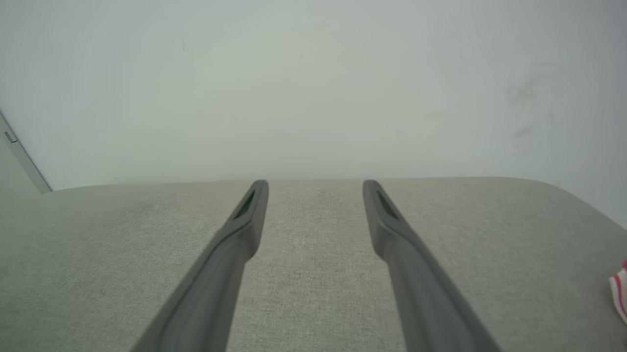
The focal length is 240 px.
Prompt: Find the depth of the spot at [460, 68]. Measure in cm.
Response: 48.3 cm.

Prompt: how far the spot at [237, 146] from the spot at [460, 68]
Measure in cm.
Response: 53.3 cm.

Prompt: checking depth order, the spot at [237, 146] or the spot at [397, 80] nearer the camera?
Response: The spot at [397, 80].

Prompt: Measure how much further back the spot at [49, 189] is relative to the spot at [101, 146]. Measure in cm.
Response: 12.1 cm.

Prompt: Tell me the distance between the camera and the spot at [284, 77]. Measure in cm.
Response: 53.0 cm.

